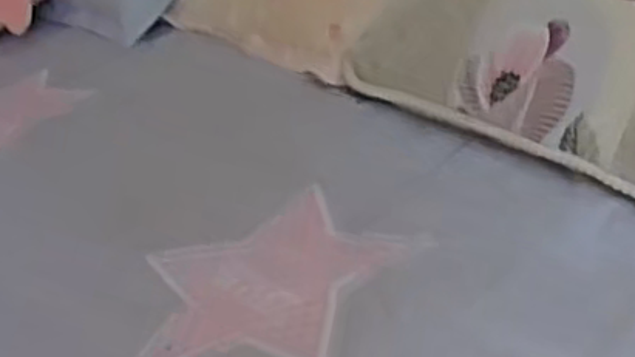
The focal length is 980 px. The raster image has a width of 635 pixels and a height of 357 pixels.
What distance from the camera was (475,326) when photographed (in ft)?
2.32

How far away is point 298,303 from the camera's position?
0.80m

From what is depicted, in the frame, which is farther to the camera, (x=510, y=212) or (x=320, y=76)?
(x=320, y=76)

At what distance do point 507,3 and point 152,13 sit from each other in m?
0.59

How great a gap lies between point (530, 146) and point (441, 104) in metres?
0.12

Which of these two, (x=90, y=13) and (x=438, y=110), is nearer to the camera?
(x=438, y=110)

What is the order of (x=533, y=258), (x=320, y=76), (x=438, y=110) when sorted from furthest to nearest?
(x=320, y=76) > (x=438, y=110) > (x=533, y=258)

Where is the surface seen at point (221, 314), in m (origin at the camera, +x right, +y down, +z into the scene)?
(-0.074, 0.108, 0.805)

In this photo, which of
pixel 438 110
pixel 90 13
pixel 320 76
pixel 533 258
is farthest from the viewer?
pixel 90 13

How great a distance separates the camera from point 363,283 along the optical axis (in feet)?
2.63

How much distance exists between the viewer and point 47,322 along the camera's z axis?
944 mm

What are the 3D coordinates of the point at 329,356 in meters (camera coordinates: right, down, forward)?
(0.010, 0.131, 0.738)

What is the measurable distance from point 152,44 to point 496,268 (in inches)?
27.50

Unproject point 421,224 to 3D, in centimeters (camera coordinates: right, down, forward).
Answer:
(8.9, 4.0, 84.0)

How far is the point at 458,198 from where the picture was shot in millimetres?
860

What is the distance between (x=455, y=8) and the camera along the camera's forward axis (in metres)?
0.99

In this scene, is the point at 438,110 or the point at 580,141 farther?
the point at 438,110

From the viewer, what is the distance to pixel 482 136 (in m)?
0.92

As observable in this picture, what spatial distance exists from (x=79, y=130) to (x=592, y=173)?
1.936 feet

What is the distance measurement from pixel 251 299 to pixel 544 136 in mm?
288

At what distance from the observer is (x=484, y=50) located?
0.92 metres

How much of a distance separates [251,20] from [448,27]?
350mm

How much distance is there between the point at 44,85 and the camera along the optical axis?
1273 millimetres
